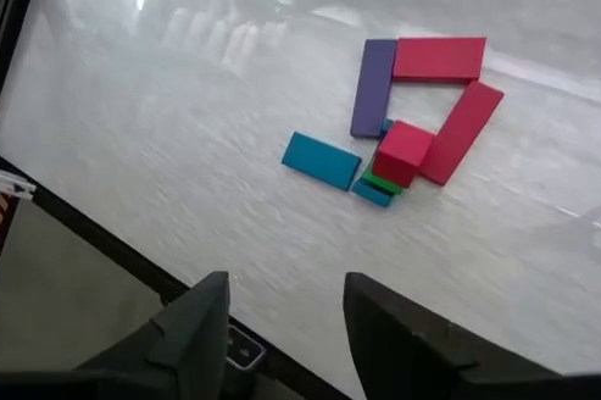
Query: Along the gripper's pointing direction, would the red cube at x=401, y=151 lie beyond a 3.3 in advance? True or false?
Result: true
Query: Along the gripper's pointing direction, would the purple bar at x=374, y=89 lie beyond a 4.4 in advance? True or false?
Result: true
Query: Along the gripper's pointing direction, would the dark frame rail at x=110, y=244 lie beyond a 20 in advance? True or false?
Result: false
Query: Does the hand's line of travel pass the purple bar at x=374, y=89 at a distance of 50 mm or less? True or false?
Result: false
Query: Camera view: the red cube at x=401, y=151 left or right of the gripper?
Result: right
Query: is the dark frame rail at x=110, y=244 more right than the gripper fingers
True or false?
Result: false
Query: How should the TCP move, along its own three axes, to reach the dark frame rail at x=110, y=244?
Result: 6.8 in to the left / 4.8 in down / 11.8 in forward
